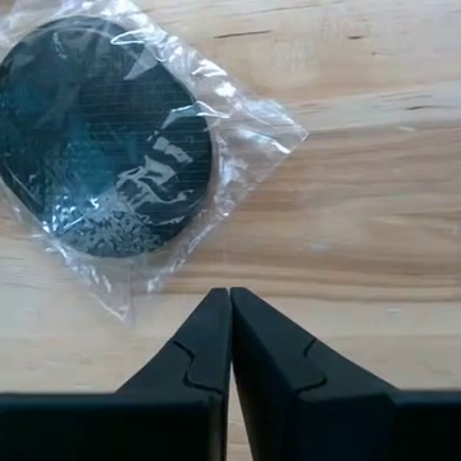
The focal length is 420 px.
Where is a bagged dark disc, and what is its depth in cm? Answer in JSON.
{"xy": [97, 132], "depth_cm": 15.5}
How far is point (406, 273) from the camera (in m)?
0.148
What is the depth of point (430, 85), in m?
0.142
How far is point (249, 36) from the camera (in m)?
0.152
